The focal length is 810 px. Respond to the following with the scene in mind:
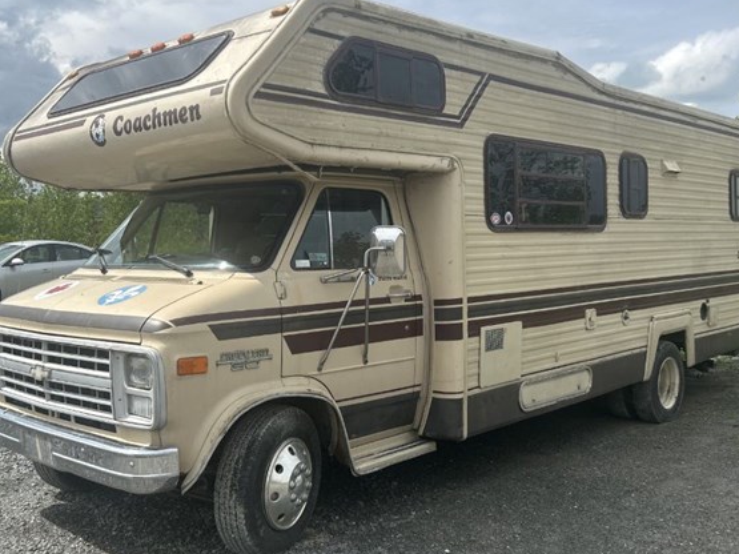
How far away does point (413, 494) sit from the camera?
18.8 ft

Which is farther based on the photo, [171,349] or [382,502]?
[382,502]

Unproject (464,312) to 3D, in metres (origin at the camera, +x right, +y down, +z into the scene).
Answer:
(0.64, 0.24, 5.51)

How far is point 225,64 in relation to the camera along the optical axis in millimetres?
4536

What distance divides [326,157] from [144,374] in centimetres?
160

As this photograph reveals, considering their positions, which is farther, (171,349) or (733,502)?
(733,502)

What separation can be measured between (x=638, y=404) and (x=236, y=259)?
467 cm

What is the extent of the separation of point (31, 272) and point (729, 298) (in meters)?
13.3

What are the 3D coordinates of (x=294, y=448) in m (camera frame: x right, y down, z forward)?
(-0.43, 0.99, 4.75)

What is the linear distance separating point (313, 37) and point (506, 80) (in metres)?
1.89

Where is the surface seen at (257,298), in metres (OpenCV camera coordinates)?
(-0.62, 0.12, 4.53)

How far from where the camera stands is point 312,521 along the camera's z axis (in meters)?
5.21

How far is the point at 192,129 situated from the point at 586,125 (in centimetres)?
364

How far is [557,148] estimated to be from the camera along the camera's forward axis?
6.47 metres

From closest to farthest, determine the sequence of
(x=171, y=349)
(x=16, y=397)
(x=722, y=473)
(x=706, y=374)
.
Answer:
(x=171, y=349), (x=16, y=397), (x=722, y=473), (x=706, y=374)

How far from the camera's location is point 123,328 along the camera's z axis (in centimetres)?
426

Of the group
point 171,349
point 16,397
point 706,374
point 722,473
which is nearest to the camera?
point 171,349

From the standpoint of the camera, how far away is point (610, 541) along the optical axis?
4.93 metres

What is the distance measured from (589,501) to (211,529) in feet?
8.41

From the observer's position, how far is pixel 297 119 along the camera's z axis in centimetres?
461

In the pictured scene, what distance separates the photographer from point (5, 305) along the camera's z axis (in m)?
5.23

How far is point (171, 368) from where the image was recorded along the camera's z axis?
4.12 meters

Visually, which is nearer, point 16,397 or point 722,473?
point 16,397
